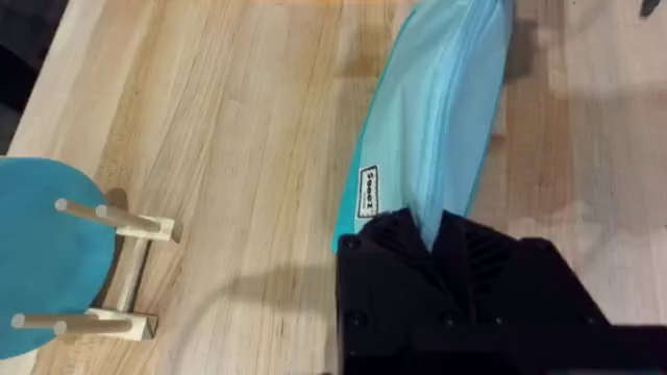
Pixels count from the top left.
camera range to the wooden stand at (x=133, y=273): 11 in.
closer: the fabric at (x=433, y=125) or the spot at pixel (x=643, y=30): The fabric at (x=433, y=125).
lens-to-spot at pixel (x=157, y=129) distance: 12 in.
